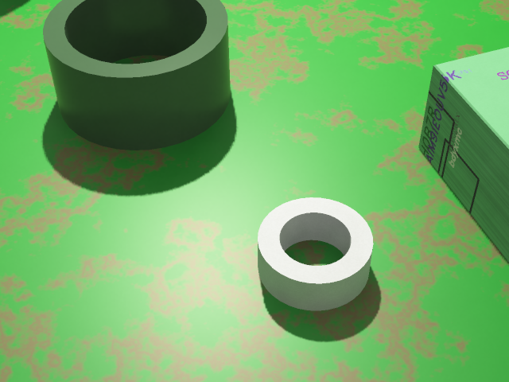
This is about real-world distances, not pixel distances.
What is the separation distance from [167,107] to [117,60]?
0.297ft

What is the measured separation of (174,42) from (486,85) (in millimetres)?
192

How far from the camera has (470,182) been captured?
0.387 metres

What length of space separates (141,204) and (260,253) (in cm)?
7.8

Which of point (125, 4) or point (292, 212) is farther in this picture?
point (125, 4)

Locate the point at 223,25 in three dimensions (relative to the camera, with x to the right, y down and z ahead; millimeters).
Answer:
(-16, -88, 430)

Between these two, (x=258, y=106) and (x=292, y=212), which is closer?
(x=292, y=212)

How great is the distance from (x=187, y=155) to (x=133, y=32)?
99 millimetres

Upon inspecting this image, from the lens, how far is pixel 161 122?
0.420 m

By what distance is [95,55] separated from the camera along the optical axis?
47.4 centimetres

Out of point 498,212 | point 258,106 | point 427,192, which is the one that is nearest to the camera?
point 498,212

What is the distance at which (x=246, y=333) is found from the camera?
34.7cm

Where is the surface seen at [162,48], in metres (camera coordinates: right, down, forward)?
(-0.056, -0.086, 0.489)

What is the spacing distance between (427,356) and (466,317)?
28 millimetres

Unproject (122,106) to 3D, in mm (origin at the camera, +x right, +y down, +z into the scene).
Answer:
(-67, -43, 410)

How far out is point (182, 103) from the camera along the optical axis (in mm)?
418

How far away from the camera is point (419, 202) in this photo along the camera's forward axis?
40.2cm

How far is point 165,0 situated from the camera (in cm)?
46.4

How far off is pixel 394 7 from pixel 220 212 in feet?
0.704

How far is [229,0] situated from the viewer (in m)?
0.537

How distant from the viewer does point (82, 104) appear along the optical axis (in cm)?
41.9

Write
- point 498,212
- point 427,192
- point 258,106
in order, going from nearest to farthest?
point 498,212
point 427,192
point 258,106
